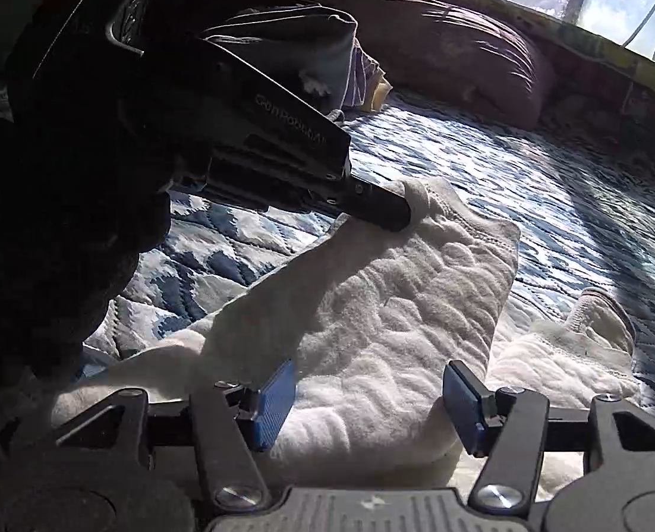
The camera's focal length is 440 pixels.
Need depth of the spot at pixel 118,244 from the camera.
About 5.8 inches.
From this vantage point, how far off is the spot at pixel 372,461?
About 4.8 inches.
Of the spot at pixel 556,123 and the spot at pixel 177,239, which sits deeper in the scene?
The spot at pixel 556,123.
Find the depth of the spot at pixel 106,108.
About 5.2 inches.
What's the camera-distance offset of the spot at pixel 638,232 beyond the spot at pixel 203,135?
About 18.0 inches.
